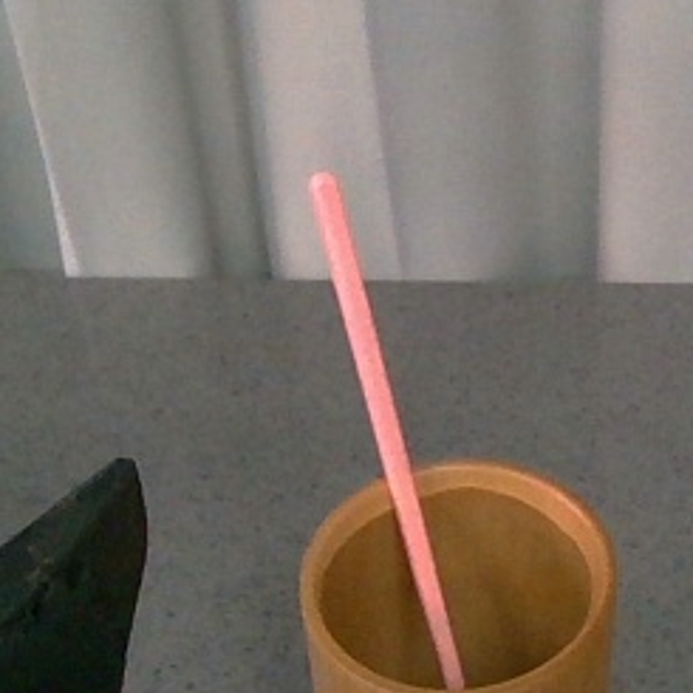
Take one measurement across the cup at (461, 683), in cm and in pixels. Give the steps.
Physical span ≈ 7.2 cm
Endpoints: (315, 683), (606, 683)
Span in pixels = 606 − 315 = 291 px
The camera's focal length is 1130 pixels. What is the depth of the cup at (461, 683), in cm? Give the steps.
Depth = focal length × physical span ÷ span in pixels = 1130 × 7.2 ÷ 291 = 28.0 cm
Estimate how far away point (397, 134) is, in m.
0.604
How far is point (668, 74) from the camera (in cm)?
58.8
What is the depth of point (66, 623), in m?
0.084
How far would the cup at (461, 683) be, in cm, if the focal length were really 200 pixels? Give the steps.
Depth = focal length × physical span ÷ span in pixels = 200 × 7.2 ÷ 291 = 4.9 cm
